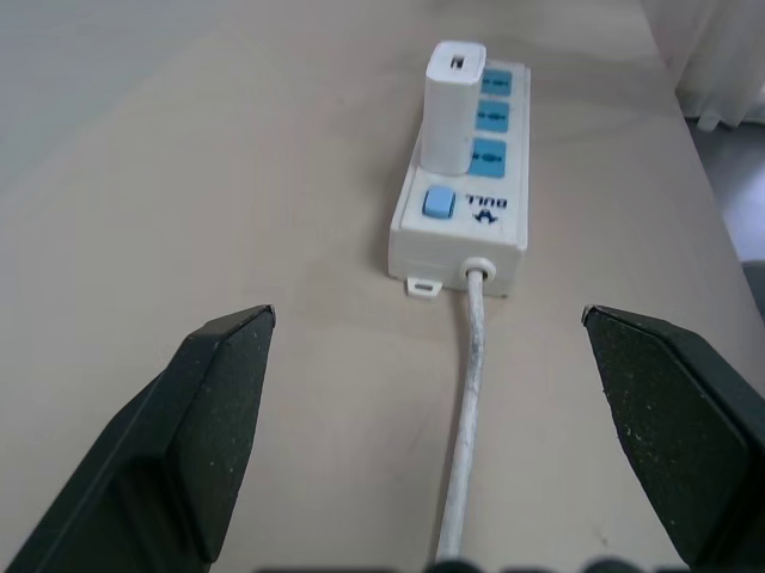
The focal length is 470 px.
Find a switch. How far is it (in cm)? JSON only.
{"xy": [440, 203], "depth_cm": 19.5}
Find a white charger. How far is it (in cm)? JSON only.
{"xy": [454, 90], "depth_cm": 17.9}
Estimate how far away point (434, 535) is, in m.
0.146
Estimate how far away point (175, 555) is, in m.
0.063
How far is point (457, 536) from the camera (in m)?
0.144
